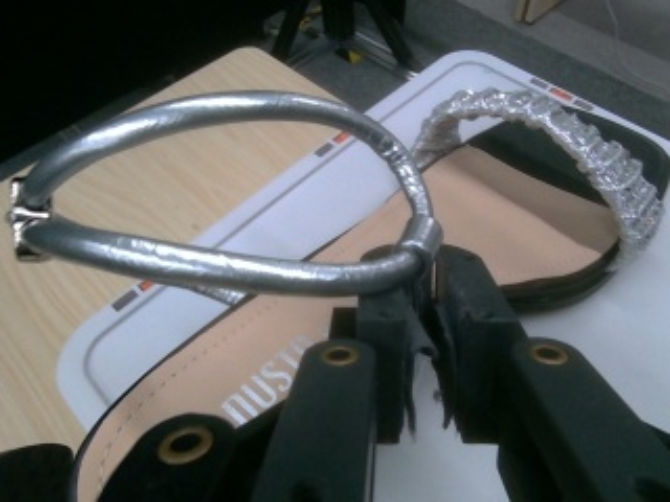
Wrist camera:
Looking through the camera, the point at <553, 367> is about 6.4 centimeters away.
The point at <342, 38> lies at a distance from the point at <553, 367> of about 160.5 centimeters.
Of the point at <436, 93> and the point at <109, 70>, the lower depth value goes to the point at <436, 93>.
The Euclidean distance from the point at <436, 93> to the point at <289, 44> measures 131.0 centimeters.
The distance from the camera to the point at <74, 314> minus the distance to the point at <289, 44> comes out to -102.5 centimeters.
